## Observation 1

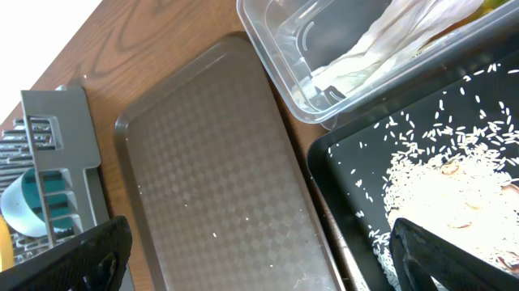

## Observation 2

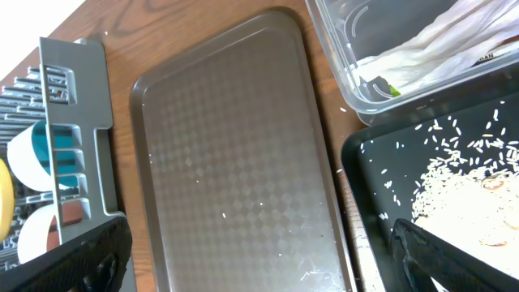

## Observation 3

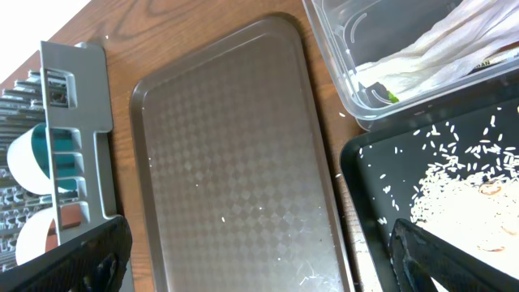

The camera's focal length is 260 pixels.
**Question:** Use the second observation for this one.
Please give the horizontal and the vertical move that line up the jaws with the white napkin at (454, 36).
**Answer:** Right 0.154 m / up 0.063 m.

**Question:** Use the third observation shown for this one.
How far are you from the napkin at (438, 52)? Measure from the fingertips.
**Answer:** 0.217 m.

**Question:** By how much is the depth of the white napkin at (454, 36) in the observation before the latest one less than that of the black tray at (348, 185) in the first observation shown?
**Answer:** 0.070 m.

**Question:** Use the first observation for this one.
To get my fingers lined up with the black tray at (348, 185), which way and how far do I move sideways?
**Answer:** Right 0.095 m.

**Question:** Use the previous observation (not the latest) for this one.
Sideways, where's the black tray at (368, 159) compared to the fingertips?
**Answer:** Right 0.112 m.

